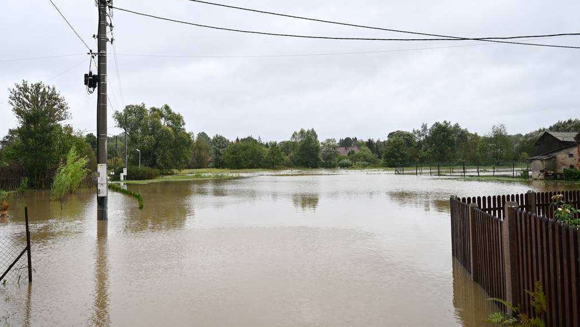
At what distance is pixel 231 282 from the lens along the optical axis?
7236 mm

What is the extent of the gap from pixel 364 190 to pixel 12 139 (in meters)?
40.5

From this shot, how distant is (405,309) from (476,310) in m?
0.97

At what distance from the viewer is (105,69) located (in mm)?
14287

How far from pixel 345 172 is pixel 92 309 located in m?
65.7

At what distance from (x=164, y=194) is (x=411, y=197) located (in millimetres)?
15193

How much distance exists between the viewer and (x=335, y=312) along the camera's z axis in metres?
5.85

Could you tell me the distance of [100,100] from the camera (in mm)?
14154

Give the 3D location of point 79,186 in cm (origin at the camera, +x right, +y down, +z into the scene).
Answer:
(-1524, 165, 2936)

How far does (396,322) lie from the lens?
5522mm

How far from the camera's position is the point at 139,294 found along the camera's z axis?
6.67 metres

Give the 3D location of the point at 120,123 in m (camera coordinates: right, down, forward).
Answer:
(-24.92, -5.90, 59.34)

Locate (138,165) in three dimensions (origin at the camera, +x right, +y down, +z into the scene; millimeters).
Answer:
(-20034, 300, 53828)

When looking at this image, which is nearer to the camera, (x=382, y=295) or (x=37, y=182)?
(x=382, y=295)

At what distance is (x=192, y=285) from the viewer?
279 inches

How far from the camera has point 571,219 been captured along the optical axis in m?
7.01

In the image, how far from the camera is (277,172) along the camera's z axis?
7484 cm

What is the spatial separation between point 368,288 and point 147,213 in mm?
12065

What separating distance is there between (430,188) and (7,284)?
85.5ft

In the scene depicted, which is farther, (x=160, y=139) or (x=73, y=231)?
(x=160, y=139)

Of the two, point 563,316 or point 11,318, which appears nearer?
point 563,316

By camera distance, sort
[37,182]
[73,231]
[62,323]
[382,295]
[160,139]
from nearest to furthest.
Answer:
1. [62,323]
2. [382,295]
3. [73,231]
4. [37,182]
5. [160,139]

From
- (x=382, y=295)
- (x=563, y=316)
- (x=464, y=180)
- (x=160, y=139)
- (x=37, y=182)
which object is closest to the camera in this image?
(x=563, y=316)
